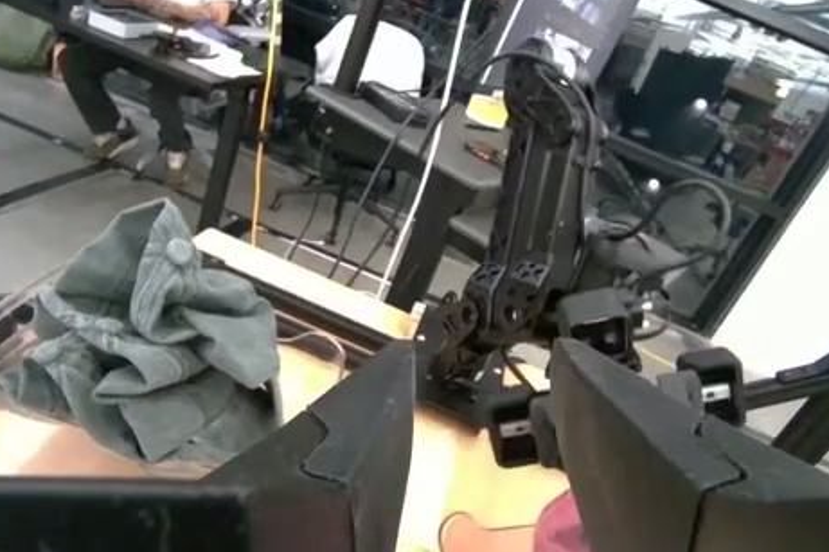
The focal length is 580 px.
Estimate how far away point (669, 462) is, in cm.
6.1
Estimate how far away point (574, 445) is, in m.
0.089
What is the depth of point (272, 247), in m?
2.655
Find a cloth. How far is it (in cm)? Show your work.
Position in the image: (150, 367)
Edge pixels: (85, 429), (238, 279)
Apparent size = sqrt((238 - 85)**2 + (429 - 279)**2) = 214 px
Real size ~ 13.0 cm
Distance = focal length * real size / apparent size = 580 * 13.0 / 214 = 35.2 cm
